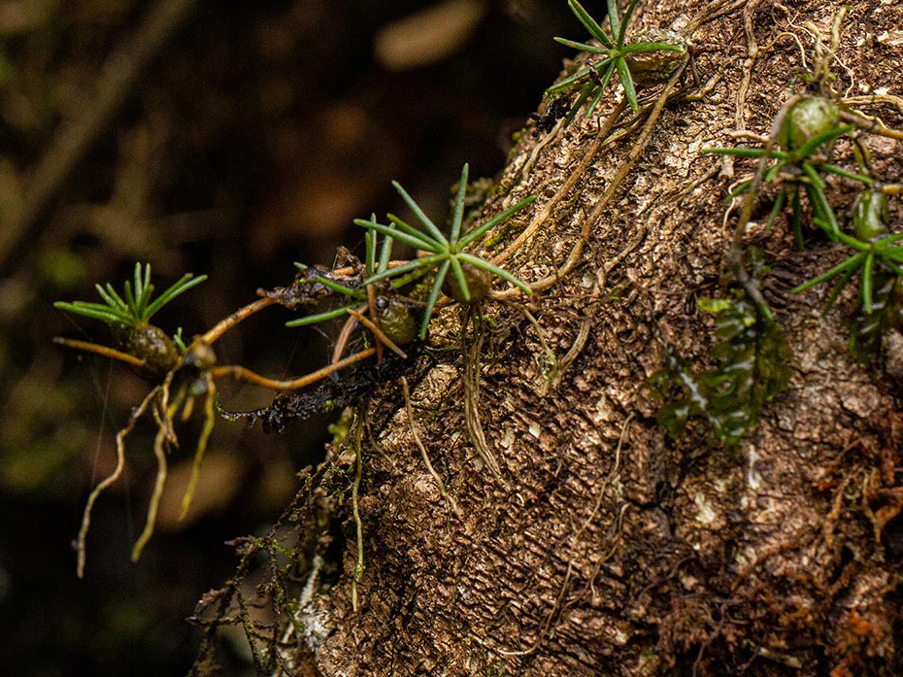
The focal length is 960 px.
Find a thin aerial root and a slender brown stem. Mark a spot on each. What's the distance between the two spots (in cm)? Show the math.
Thin aerial root: pixel (354, 508), depth ≈ 11.3 cm
Slender brown stem: pixel (293, 383), depth ≈ 10.4 cm
Offset in the image plane ≈ 1.6 cm
Depth offset = 11.3 - 10.4 = 0.9 cm
Distance = √(offset in the image plane² + depth offset²) = √(1.6² + 0.9²) = 1.8 cm
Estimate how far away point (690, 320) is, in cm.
10.2
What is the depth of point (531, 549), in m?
0.104
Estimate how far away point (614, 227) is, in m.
0.111
